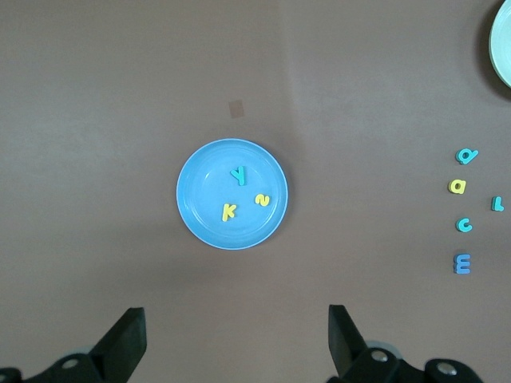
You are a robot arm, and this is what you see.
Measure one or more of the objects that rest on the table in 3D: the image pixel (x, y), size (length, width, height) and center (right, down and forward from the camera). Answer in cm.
- blue plate: [232, 194], [19.3, 19.2, 2.0], [-4.1, 0.6, 56.1] cm

